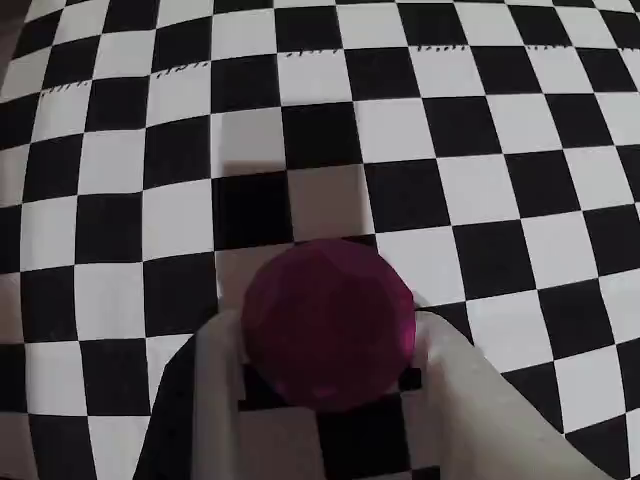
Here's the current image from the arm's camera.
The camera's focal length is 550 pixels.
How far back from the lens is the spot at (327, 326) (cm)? 10.8cm from the camera.
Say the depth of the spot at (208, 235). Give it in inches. 5.4in or so.
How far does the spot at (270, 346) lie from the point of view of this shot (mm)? I'd say 110mm.
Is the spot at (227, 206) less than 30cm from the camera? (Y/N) Y
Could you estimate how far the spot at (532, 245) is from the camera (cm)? I'd estimate 14.2cm.
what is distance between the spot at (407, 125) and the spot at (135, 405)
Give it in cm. Roughly 10.6cm in a straight line.
